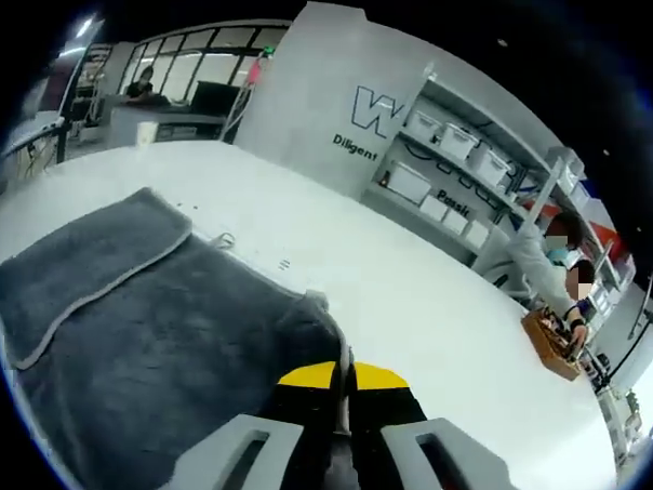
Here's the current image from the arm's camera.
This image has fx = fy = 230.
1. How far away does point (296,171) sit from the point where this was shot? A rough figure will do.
257 cm.
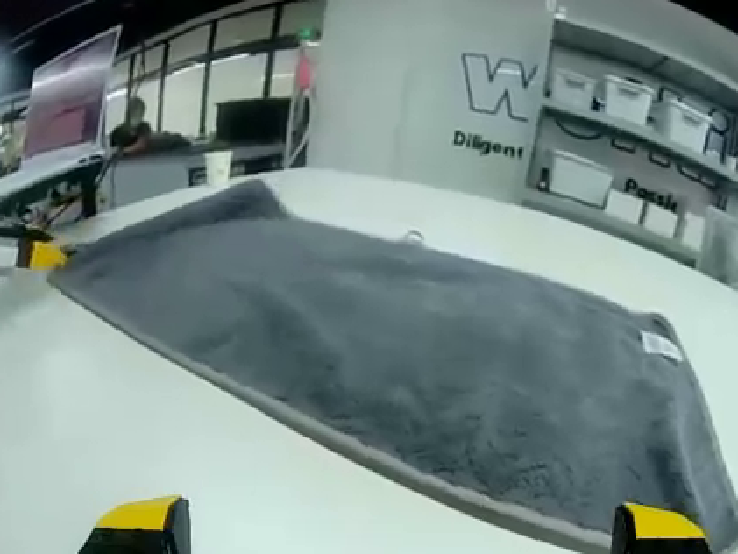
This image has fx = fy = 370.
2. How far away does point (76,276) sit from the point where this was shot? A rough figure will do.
33 cm.
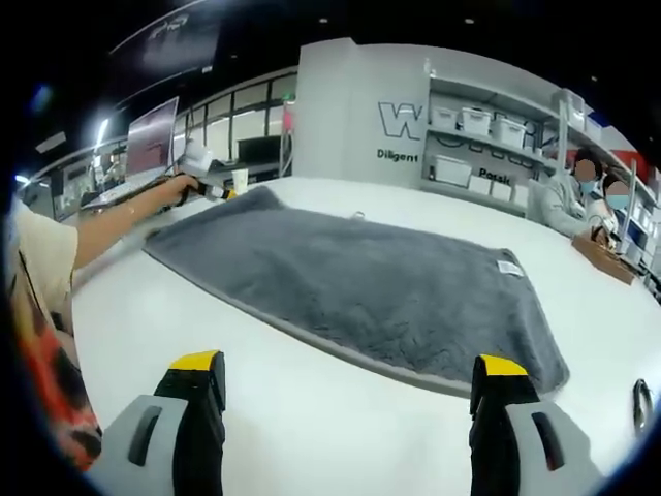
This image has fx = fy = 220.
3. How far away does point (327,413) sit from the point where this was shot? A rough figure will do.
12 cm.
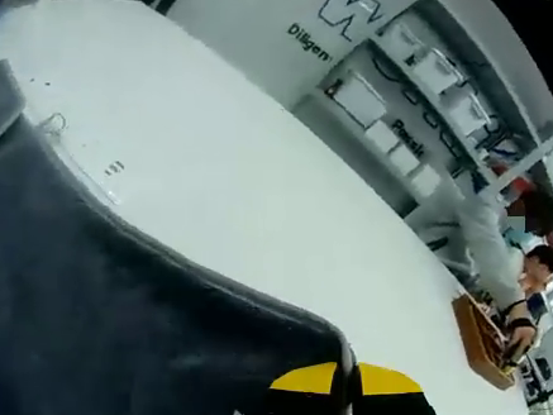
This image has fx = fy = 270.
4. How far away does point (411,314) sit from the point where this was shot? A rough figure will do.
44 cm.
